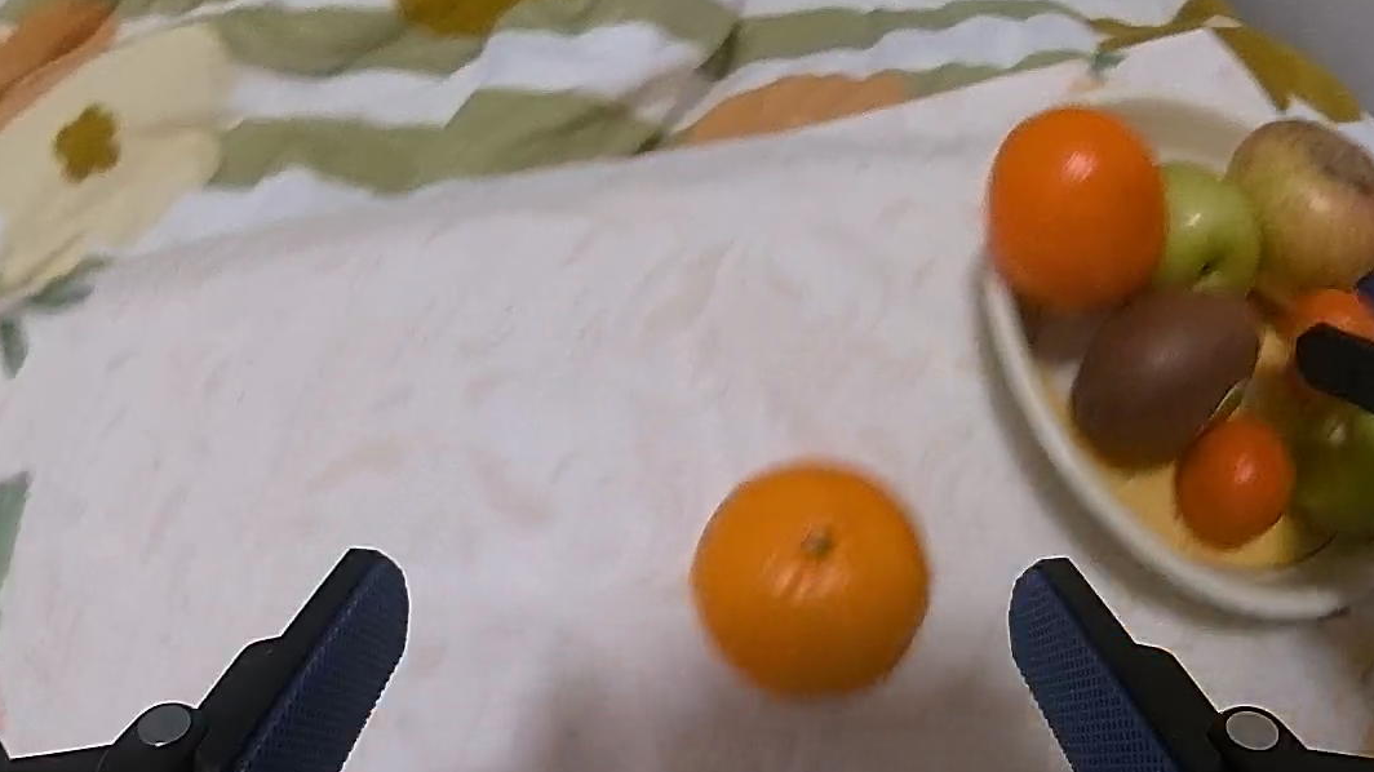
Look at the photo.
Would taping a card over the right half of the image leave the white patterned cloth at (460, 393) mostly uncovered?
Answer:
yes
If the plate at (1027, 380) were slid sideways to the farther side edge of the photo, which edge would it reach, right or left?
Answer:
left
If the white patterned cloth at (460, 393) swapped spots with whatever lies at the centre of the frame, would the white patterned cloth at (460, 393) head right or left?
Answer:
right
